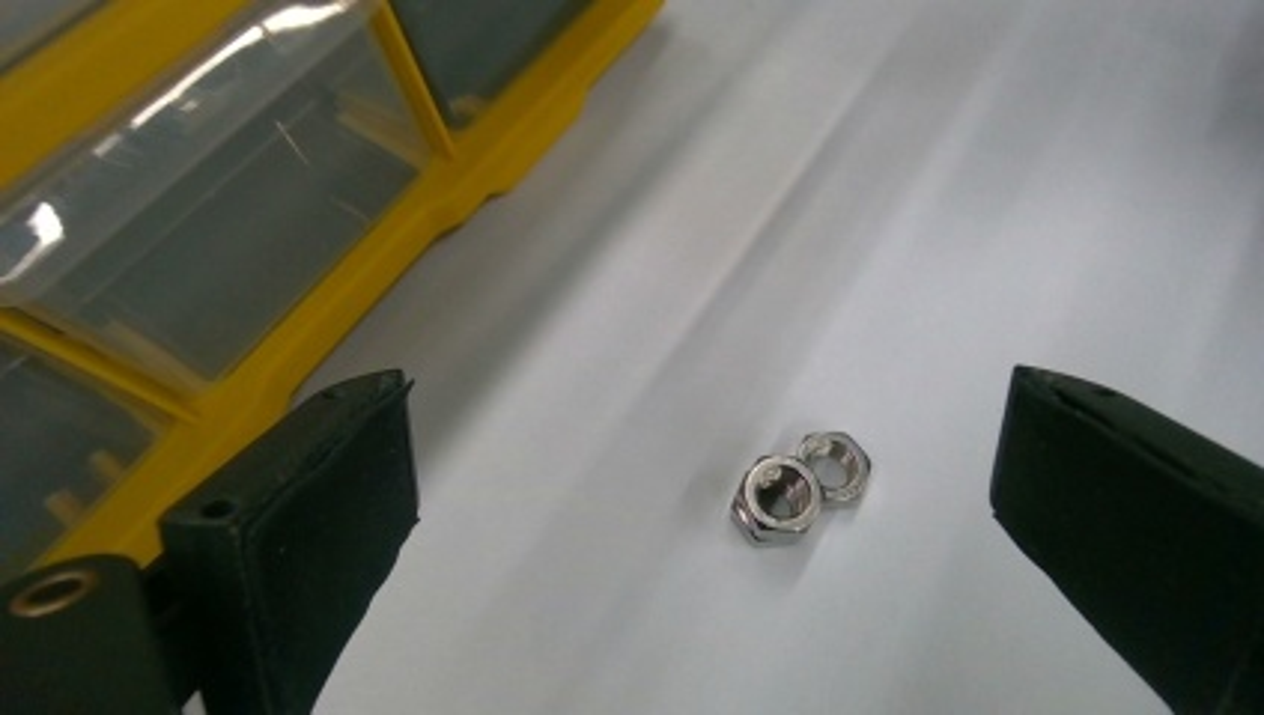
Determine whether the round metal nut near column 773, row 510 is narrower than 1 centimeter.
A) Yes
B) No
B
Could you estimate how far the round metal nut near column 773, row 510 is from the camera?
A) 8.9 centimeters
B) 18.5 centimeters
B
